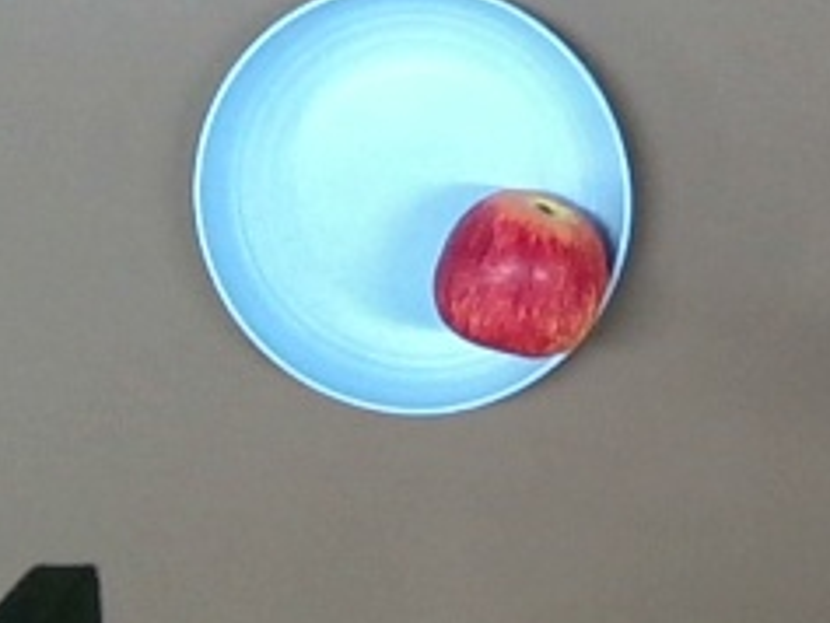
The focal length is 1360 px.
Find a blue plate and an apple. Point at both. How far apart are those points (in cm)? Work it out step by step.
Blue plate: at (386, 103), depth ≈ 62.4 cm
Apple: at (527, 253), depth ≈ 57.0 cm
Offset across the image ≈ 9.3 cm
Depth offset = 62.4 - 57.0 = 5.4 cm
Straight-line distance = √(offset across the image² + depth offset²) = √(9.3² + 5.4²) = 10.8 cm
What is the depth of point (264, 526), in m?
0.66
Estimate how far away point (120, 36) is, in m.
0.64
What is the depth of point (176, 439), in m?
0.66
